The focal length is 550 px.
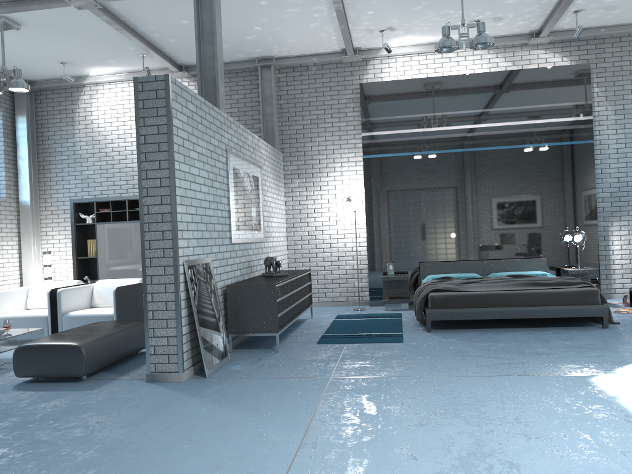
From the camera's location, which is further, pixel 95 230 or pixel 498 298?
pixel 95 230

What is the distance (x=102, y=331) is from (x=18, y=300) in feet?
8.40

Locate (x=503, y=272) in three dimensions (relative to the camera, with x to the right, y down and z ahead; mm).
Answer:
(2704, 512, 7901)

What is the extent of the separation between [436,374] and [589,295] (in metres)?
2.61

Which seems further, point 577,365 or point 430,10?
point 430,10

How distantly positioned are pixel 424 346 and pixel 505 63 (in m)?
5.12

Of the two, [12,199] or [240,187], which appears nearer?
[240,187]

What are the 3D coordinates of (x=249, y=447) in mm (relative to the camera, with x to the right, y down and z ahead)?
(-359, 1138, 2964)

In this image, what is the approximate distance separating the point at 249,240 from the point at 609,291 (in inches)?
216

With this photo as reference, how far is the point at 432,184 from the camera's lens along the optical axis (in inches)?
331

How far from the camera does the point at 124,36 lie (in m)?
7.19

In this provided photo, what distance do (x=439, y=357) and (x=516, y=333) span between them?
4.62 ft

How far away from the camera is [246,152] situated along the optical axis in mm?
6692

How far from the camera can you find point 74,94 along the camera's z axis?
942 cm

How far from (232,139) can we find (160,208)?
1931 mm

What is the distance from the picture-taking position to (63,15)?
674cm

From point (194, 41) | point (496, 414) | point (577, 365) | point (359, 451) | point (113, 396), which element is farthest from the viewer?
point (194, 41)

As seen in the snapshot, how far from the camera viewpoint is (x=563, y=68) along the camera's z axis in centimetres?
811

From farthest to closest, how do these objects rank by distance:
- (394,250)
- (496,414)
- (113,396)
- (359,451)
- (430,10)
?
(394,250) > (430,10) > (113,396) > (496,414) > (359,451)

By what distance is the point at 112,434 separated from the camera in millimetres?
3260

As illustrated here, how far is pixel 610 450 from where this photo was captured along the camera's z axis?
2.70 meters

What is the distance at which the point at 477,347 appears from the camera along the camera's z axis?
5235 millimetres

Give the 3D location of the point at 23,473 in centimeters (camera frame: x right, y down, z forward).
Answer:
(-147, 119, 275)
